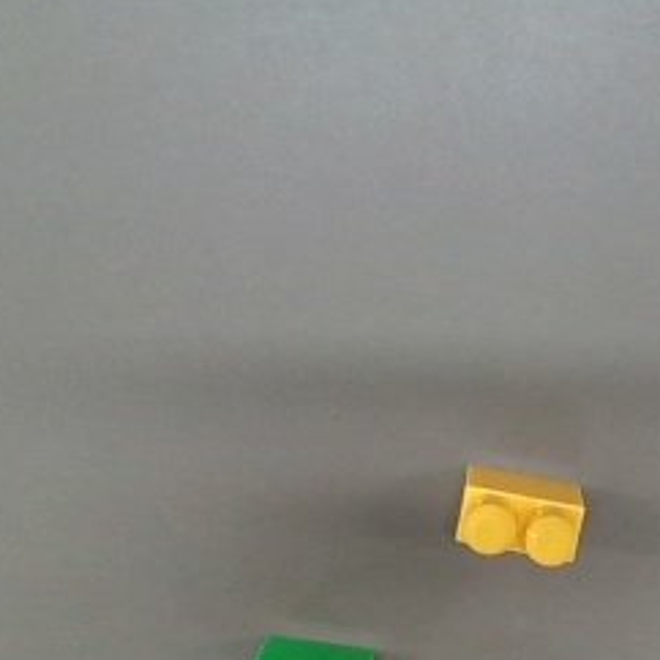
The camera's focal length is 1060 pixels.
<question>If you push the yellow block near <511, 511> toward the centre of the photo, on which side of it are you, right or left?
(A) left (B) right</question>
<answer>(B)</answer>
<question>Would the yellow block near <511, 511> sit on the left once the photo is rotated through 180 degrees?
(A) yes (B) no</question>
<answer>(A)</answer>
